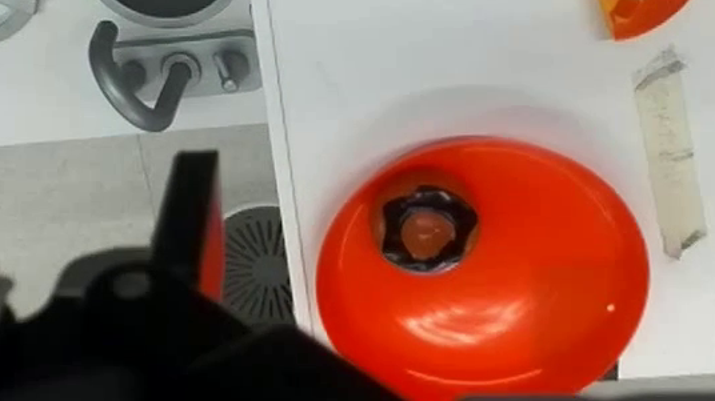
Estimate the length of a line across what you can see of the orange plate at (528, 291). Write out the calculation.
Physical span ≈ 18.3 cm
Opposite edges: (315, 288), (645, 251)
Span in pixels = √((645 - 315)² + (288 - 251)²) = 332 px
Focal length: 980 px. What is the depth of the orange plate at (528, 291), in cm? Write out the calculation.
Depth = focal length × physical span / span in pixels = 980 × 18.3 / 332 = 54.0 cm
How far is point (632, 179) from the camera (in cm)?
53.7
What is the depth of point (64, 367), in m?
0.110
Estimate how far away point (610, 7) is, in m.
0.489
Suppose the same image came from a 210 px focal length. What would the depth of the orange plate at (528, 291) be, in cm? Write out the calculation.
Depth = focal length × physical span / span in pixels = 210 × 18.3 / 332 = 11.6 cm
